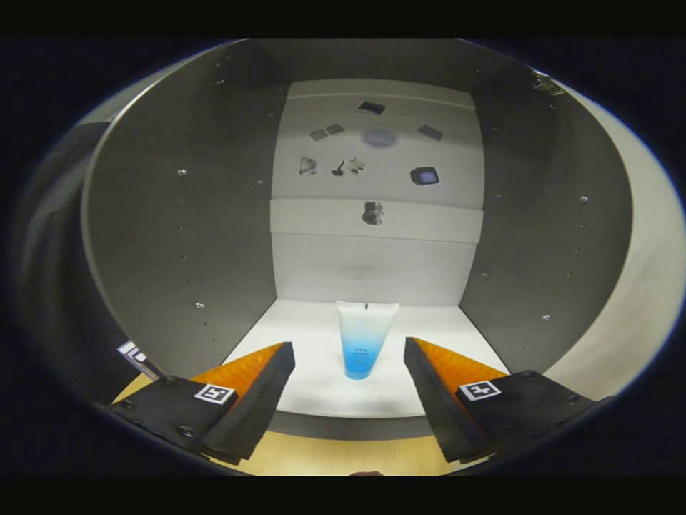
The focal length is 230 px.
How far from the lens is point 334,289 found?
0.471 meters

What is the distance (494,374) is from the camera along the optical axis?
0.086 m

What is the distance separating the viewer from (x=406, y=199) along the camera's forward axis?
0.414m

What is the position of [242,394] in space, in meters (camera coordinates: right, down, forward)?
(-0.046, 0.069, 0.080)

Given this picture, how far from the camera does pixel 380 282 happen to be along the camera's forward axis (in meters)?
0.458

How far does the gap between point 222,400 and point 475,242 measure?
0.467 m

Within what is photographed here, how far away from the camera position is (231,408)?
67mm

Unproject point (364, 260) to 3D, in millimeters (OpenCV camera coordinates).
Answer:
(41, 7, 451)

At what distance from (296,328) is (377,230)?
0.814 ft

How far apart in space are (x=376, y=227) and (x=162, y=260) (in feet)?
1.161

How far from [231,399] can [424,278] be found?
0.429 meters

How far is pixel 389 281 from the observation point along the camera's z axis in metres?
0.456

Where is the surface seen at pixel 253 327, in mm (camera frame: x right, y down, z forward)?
(-154, 135, 364)

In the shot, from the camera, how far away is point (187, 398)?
61 mm

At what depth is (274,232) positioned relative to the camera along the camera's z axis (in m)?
0.447

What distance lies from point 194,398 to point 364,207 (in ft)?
1.349

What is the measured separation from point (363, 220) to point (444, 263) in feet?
0.609

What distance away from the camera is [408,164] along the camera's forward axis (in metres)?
0.398
